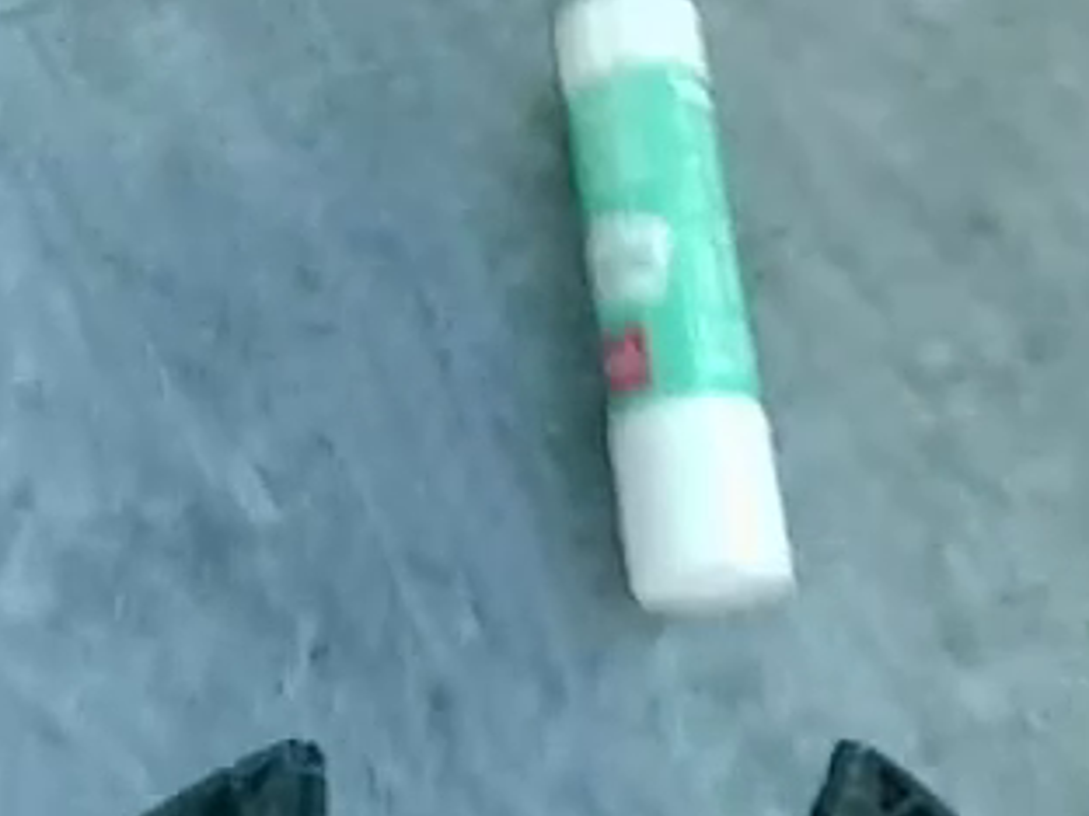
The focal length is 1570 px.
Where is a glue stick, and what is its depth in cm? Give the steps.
Pixel: (675, 298)
Edges: (595, 309), (743, 284)
Span in pixels = √((743 − 595)² + (309 − 284)²) = 150 px
True span ≈ 1.9 cm
Distance = focal length × true span ÷ span in pixels = 1570 × 1.9 ÷ 150 = 19.9 cm
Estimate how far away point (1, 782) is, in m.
0.195
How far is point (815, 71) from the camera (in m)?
0.236
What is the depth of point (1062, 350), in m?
0.222
